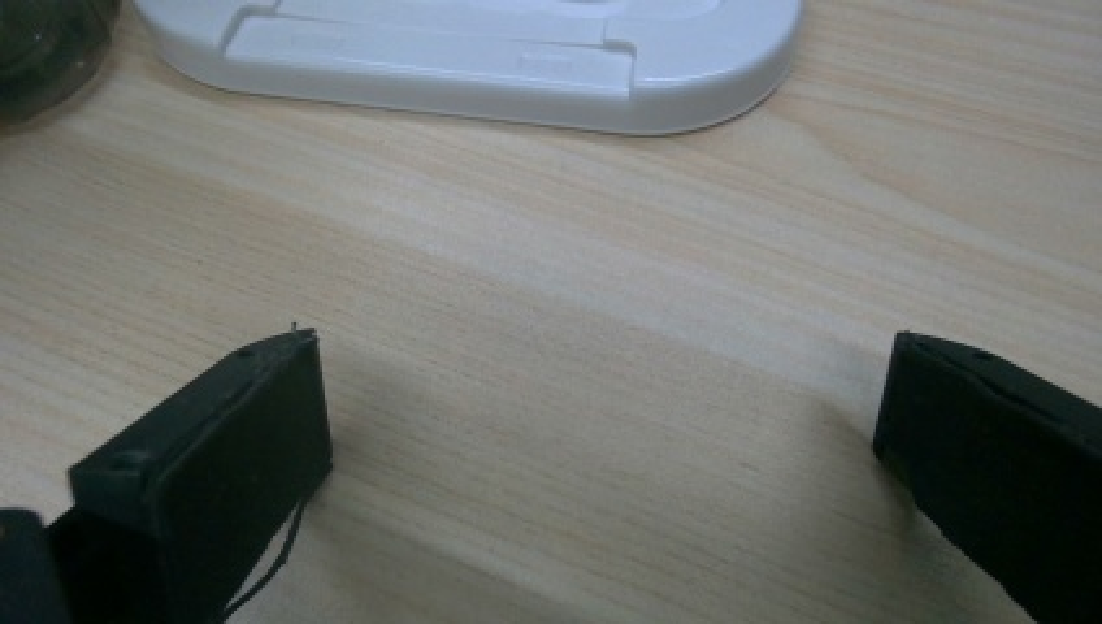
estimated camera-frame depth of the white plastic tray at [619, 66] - 0.125 meters.
